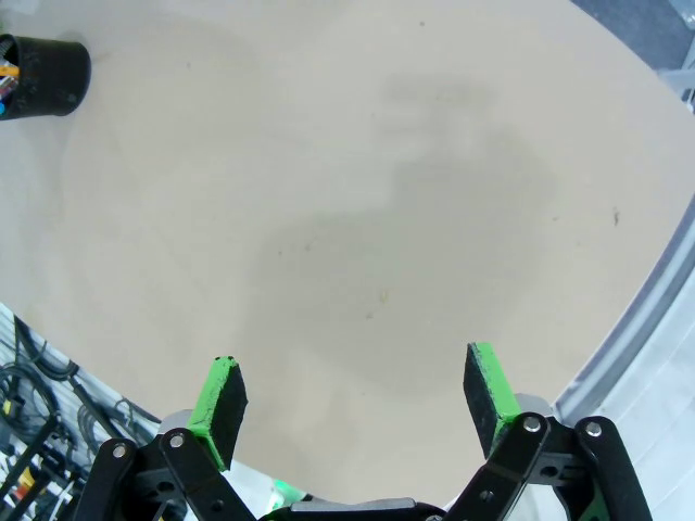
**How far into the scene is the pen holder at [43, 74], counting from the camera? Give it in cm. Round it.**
24 cm

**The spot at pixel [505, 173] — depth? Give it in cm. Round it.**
30 cm

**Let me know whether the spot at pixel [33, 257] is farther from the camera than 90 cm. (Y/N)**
N

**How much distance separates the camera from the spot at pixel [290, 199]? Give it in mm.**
323 mm

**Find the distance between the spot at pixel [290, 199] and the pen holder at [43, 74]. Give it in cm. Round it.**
26 cm

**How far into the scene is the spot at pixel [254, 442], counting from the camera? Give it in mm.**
420 mm

